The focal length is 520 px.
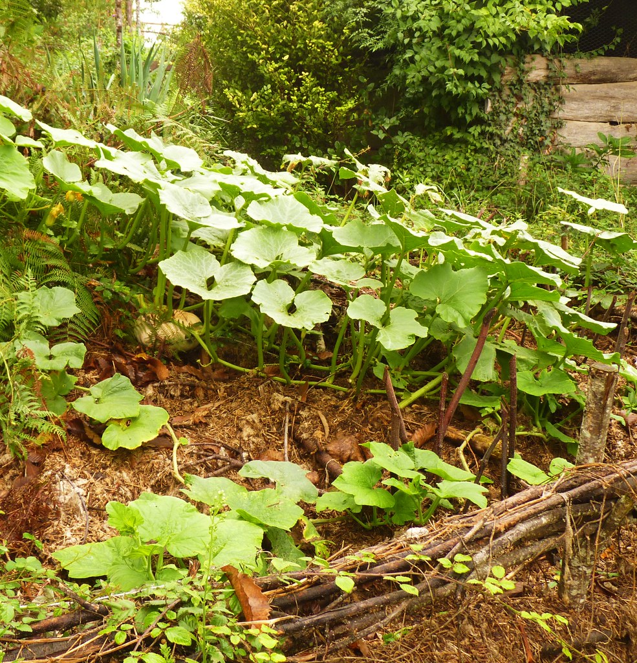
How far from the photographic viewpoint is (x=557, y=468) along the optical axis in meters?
1.49

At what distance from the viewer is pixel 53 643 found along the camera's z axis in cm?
84

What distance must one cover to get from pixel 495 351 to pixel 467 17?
4.75 metres

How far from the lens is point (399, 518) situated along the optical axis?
55.0 inches

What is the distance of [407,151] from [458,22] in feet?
4.38

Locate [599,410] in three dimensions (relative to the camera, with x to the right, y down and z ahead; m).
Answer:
(0.75, 0.21, 1.40)

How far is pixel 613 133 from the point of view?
594cm

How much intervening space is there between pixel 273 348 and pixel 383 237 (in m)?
0.69

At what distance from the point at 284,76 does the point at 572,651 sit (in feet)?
19.5

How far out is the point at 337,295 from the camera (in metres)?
2.47

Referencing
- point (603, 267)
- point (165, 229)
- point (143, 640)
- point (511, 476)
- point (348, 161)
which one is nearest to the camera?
point (143, 640)

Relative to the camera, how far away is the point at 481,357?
6.10ft

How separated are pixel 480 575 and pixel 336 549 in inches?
18.1

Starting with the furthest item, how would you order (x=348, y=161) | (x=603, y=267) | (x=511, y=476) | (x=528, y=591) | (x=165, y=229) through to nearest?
(x=348, y=161), (x=603, y=267), (x=165, y=229), (x=511, y=476), (x=528, y=591)

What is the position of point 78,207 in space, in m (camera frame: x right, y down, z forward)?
(-0.98, -0.51, 2.14)

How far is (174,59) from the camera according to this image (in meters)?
4.78

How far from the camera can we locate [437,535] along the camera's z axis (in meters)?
1.14

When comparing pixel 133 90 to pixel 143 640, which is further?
pixel 133 90

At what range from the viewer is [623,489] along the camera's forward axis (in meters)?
1.27

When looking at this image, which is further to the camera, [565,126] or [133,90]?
[565,126]

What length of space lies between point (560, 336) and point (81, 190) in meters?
1.87

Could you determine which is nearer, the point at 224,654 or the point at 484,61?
the point at 224,654

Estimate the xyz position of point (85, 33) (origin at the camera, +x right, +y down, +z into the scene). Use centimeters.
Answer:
(-368, -468, 825)
